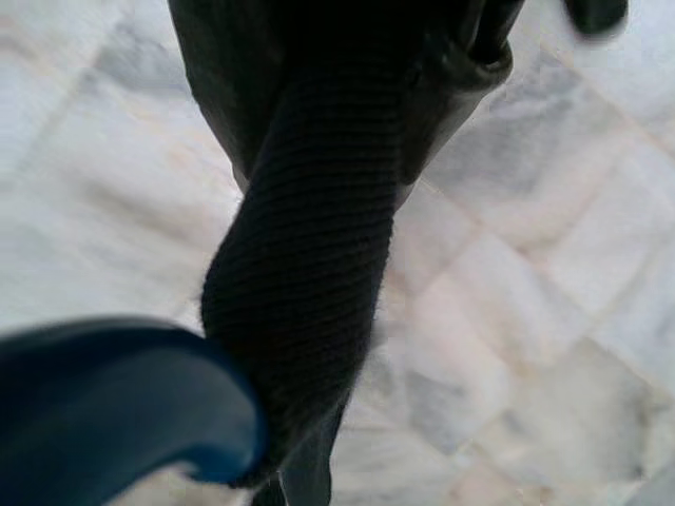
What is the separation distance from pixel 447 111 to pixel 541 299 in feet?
2.218

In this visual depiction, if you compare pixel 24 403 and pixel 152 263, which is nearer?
pixel 24 403

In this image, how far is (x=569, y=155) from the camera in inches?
23.78

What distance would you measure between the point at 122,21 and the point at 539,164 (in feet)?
1.989

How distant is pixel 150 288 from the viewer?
648mm

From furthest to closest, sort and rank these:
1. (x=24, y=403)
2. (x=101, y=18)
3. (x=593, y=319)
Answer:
(x=593, y=319) > (x=101, y=18) > (x=24, y=403)

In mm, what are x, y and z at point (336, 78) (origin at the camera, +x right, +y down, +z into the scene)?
(0, -24, 55)

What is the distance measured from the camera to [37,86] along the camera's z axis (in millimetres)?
569

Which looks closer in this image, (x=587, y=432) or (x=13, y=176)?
(x=13, y=176)

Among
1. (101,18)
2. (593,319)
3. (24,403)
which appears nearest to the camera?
(24,403)

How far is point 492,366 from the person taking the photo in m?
0.704

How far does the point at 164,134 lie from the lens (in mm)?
586

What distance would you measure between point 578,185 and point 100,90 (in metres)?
0.692

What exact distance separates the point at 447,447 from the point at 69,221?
73.2 cm

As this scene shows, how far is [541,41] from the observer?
0.570m

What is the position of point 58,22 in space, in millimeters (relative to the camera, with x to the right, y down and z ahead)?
(-369, -313, 548)

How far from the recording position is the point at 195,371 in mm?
54

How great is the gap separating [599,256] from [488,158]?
0.238 meters

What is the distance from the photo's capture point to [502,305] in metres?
0.667

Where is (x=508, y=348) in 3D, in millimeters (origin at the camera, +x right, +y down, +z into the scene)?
(282, 146, 693)

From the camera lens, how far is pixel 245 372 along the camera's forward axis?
0.058 metres

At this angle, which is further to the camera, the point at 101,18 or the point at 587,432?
the point at 587,432

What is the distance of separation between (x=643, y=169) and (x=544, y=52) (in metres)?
0.227
